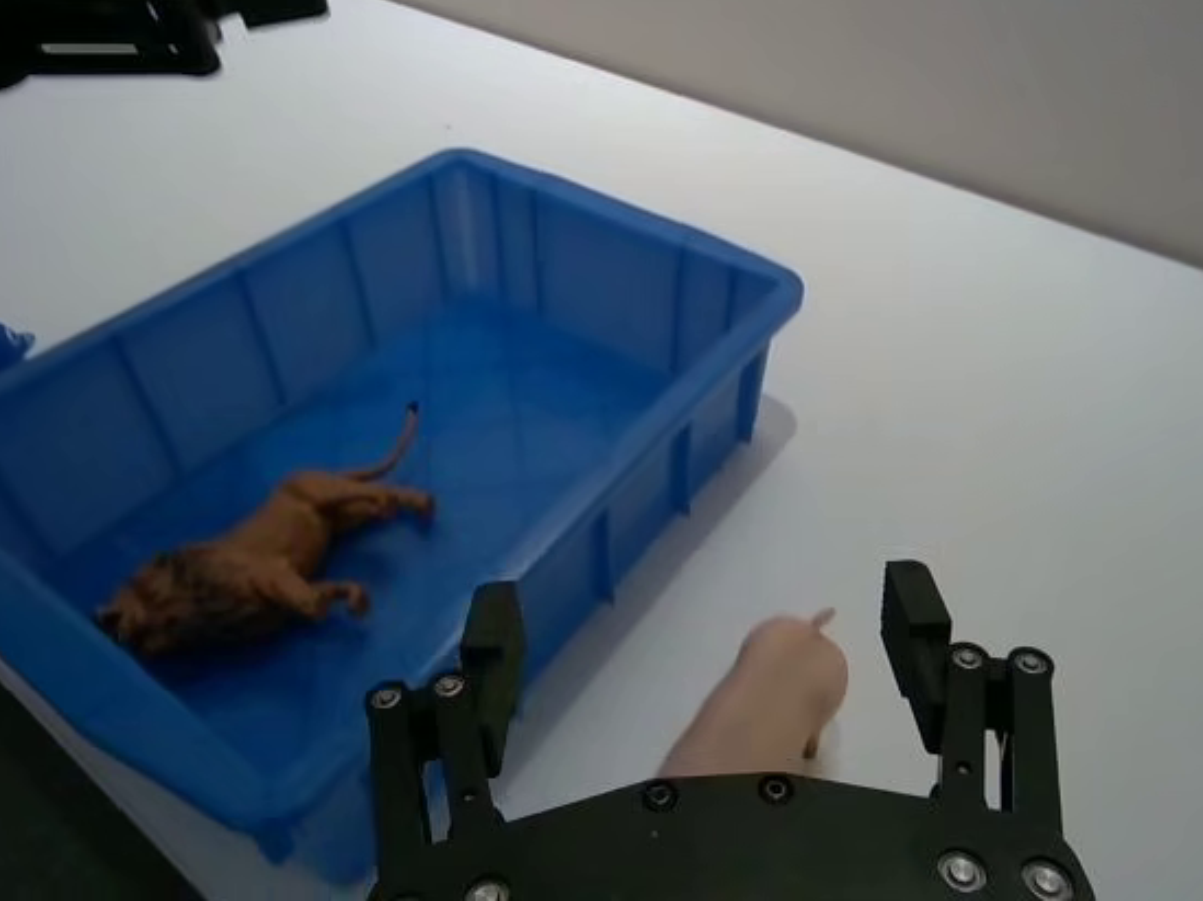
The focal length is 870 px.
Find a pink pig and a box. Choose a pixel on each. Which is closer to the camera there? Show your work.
Pink pig: pixel (763, 704), depth ~ 22.0 cm
Box: pixel (638, 222), depth ~ 34.8 cm
Compare the depths: 22.0 < 34.8
Closer to the camera: pink pig
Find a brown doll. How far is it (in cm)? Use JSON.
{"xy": [244, 573], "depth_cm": 25.2}
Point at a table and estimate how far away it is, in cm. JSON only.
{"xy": [1074, 417], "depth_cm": 38.1}
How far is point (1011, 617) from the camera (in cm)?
30.1
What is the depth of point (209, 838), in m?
0.231
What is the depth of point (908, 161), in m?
0.561
